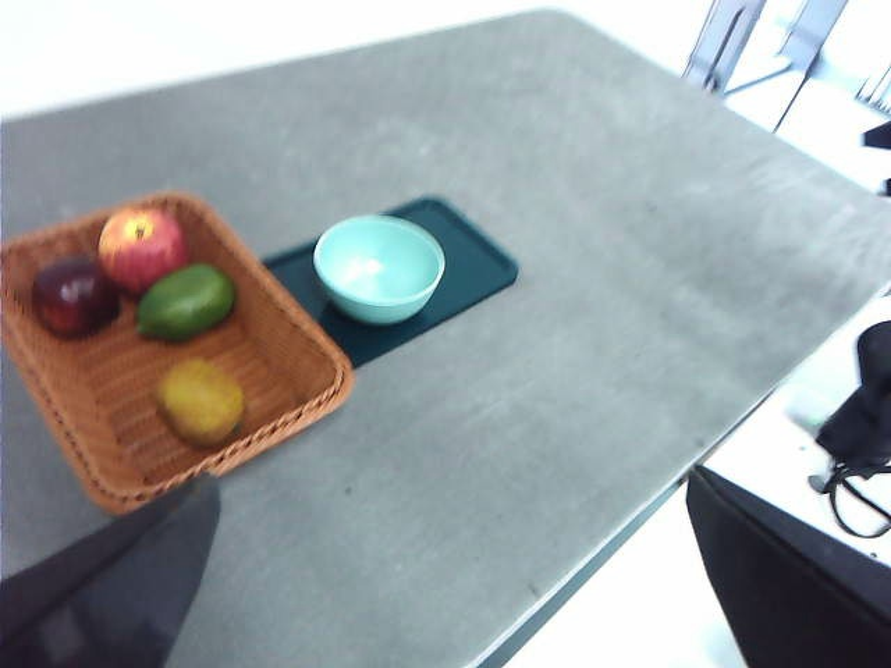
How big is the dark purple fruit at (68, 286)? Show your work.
Actual span ≈ 6.2 cm
Opposite edges: (56, 262), (91, 331)
Span in the image = √((91 − 56)² + (331 − 262)²) = 77 px
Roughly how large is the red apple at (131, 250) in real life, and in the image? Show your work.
Actual span ≈ 7.1 cm
Opposite edges: (104, 269), (176, 221)
Span in the image = √((176 − 104)² + (269 − 221)²) = 87 px
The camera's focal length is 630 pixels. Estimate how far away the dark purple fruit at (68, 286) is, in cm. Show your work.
Distance = focal length × actual span ÷ span in the image = 630 × 6.2 ÷ 77 = 50.7 cm
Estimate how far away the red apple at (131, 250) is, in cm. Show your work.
Distance = focal length × actual span ÷ span in the image = 630 × 7.1 ÷ 87 = 51.4 cm
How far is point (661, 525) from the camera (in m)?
0.521
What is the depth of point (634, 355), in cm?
64.6
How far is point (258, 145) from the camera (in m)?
0.791
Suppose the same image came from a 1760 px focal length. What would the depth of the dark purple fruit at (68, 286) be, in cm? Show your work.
Distance = focal length × actual span ÷ span in the image = 1760 × 6.2 ÷ 77 = 141.7 cm
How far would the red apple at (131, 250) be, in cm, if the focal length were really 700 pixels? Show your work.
Distance = focal length × actual span ÷ span in the image = 700 × 7.1 ÷ 87 = 57.1 cm
